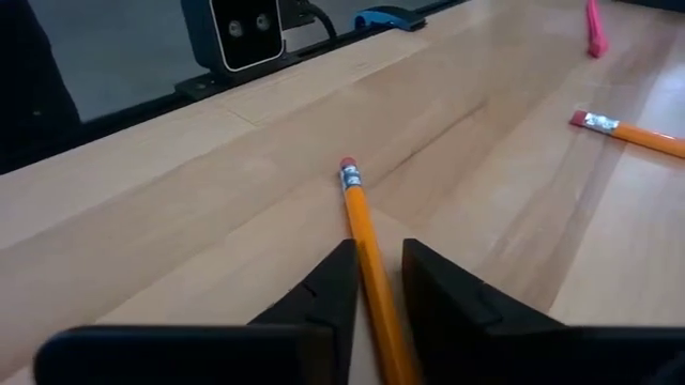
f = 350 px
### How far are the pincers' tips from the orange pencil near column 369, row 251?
0.7 centimeters

